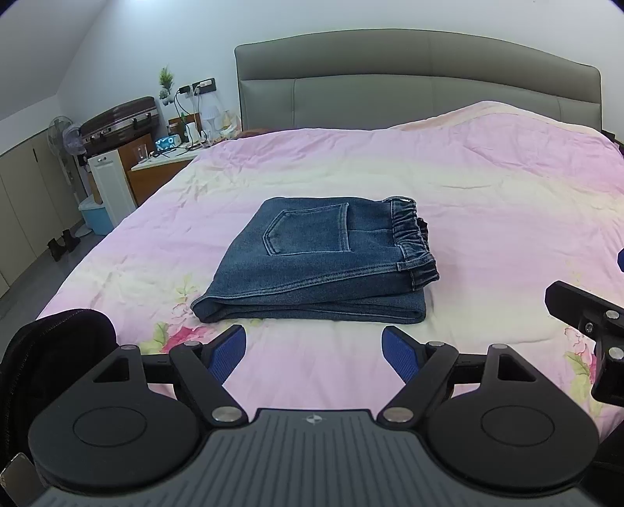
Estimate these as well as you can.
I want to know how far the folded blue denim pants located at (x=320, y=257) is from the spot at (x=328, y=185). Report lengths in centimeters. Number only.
32.8
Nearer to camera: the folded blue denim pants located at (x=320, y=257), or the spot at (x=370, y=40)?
folded blue denim pants located at (x=320, y=257)
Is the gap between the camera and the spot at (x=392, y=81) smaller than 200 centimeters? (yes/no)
Yes
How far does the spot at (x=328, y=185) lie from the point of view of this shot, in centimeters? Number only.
64.7
